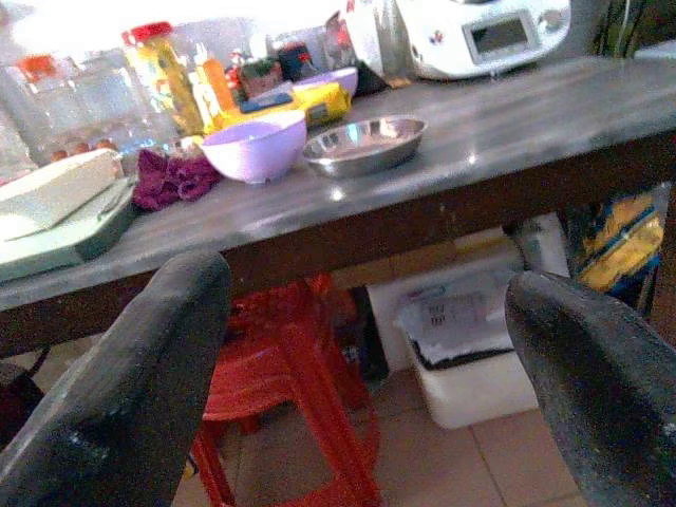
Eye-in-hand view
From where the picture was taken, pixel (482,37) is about 75.2 centimeters away.
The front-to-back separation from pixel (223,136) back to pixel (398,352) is 53.2 centimeters.
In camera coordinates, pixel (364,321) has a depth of 110.9 centimeters.
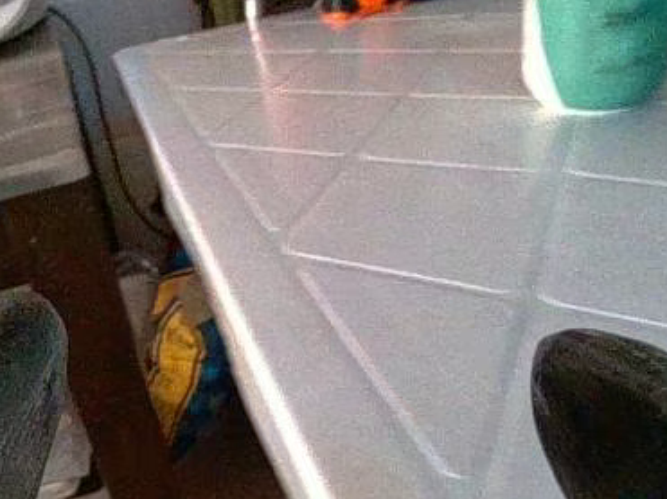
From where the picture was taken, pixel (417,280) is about 27.3 centimeters away.
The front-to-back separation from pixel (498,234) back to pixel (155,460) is 32.7 centimeters.
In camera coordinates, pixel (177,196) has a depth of 38.4 centimeters.
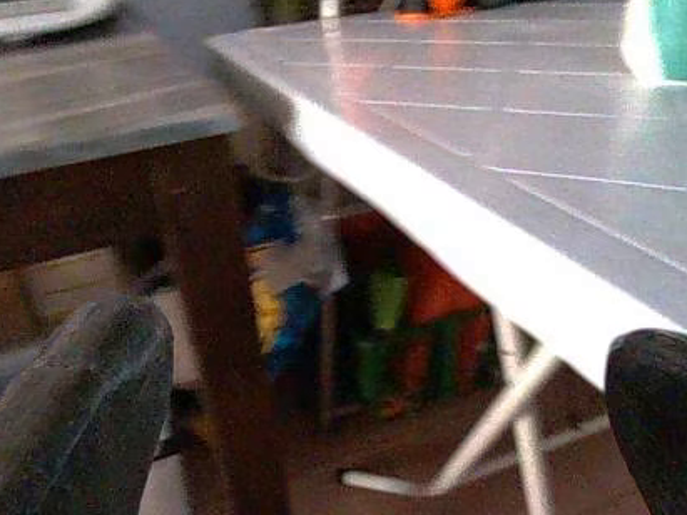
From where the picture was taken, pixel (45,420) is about 6.6 centimeters away.
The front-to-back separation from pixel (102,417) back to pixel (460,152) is 29.7 centimeters.
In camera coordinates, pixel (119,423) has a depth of 7.8 centimeters.
